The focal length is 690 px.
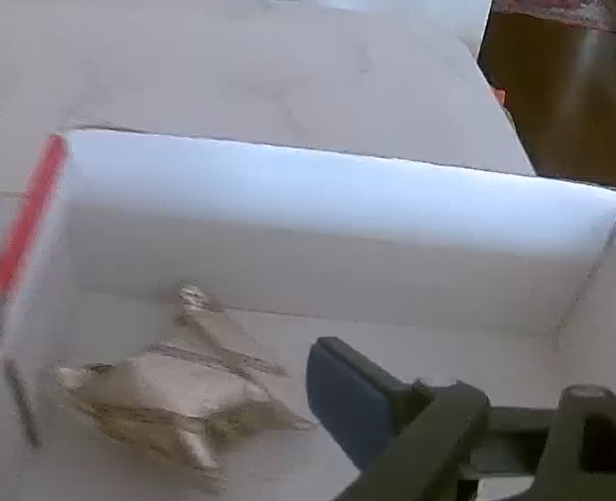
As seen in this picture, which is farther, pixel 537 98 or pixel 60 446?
pixel 537 98

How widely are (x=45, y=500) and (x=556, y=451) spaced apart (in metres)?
0.253

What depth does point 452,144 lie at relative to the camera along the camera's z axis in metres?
0.499

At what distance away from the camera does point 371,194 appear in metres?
0.309

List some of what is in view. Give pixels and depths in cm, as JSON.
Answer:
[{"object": "red-and-white cardboard box", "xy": [331, 220], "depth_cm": 31.9}, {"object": "crumpled silver foil wrapper", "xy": [192, 388], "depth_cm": 27.9}]

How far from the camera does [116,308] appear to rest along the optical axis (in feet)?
1.141

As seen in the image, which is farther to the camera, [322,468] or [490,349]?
[490,349]

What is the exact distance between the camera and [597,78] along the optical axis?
217.1 cm

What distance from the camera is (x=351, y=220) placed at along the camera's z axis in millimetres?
320

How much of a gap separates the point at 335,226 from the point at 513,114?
1755 millimetres

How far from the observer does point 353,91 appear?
1.728ft

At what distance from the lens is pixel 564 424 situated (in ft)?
0.282

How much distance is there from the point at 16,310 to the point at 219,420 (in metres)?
0.095

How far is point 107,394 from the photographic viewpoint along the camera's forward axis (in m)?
0.283

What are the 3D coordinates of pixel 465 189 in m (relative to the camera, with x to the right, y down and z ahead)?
(0.072, -0.026, 0.307)

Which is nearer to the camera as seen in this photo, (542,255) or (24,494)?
(24,494)

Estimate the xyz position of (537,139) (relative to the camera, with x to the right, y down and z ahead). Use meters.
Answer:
(0.663, -0.296, 1.869)

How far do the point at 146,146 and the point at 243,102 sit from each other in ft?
0.720
